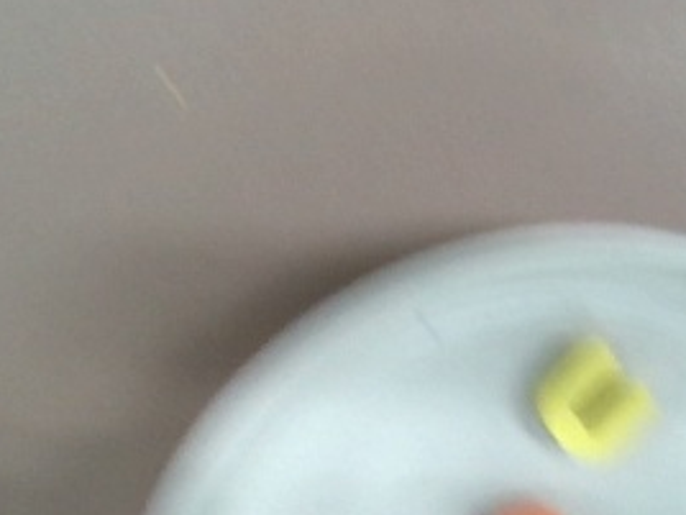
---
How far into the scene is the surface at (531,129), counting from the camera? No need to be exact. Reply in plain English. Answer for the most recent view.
It's about 23 cm away.
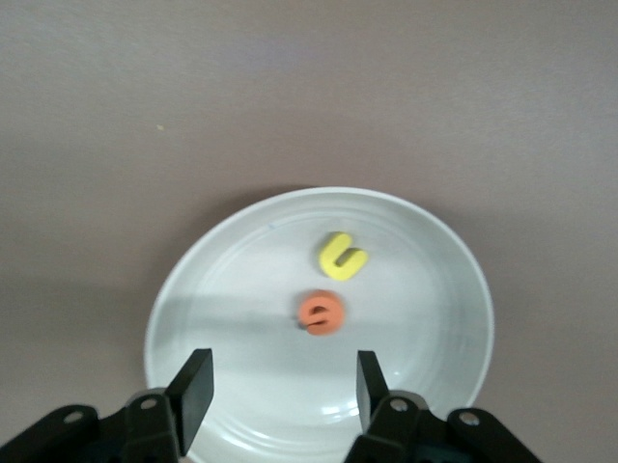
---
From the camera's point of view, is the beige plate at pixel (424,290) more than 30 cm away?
No
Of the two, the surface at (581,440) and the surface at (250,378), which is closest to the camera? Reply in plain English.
The closer one is the surface at (250,378).
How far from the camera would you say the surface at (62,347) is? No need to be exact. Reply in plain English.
Around 22 cm.
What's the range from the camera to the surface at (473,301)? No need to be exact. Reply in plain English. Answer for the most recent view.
Somewhere near 22 cm.
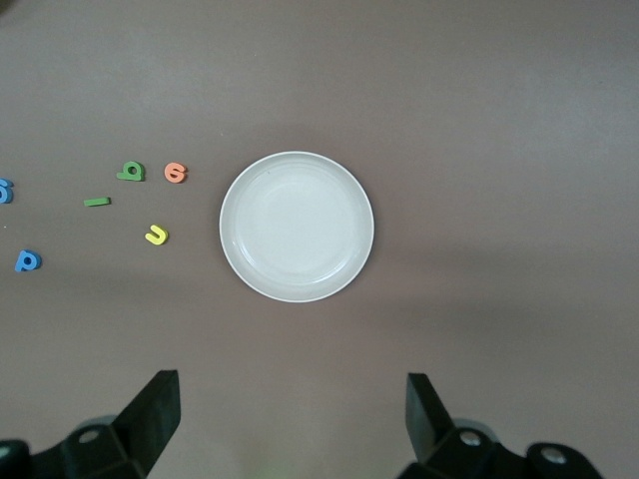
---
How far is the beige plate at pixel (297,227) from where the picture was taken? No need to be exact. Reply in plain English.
52 cm, roughly.
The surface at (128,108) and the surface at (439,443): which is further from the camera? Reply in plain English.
Looks like the surface at (128,108).
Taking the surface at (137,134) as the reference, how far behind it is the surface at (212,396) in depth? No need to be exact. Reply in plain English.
About 9 cm.
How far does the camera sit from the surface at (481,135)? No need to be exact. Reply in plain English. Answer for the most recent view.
About 49 cm.
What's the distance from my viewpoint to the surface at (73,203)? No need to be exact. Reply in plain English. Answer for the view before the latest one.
About 20 cm.
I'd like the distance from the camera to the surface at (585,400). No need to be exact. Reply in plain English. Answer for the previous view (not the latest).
It's roughly 28 cm from the lens.
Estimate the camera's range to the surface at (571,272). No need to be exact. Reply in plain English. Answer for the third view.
53 cm.
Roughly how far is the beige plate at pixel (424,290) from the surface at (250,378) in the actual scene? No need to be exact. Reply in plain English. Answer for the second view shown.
Best guess: 12 cm.
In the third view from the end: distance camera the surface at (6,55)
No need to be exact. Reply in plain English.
I'd say 21 cm.
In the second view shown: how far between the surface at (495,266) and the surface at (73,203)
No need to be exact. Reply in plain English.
approx 25 cm
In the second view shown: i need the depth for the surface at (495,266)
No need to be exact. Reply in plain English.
I'd say 24 cm.
